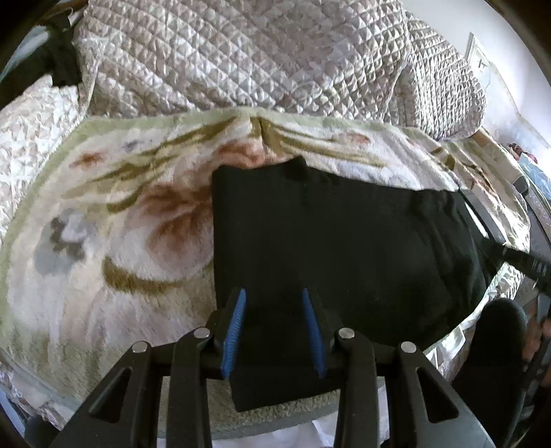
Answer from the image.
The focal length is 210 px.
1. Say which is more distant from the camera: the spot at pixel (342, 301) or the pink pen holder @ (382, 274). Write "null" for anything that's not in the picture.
null
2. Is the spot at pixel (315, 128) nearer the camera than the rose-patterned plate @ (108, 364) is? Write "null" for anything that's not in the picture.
null
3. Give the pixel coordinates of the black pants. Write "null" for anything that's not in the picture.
(330, 248)
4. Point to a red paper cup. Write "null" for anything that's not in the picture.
null
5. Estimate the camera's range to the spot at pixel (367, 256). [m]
Close to 0.169 m.
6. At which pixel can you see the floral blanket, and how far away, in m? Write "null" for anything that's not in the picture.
(113, 221), 0.171 m
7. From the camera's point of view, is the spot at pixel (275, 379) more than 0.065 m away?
Yes
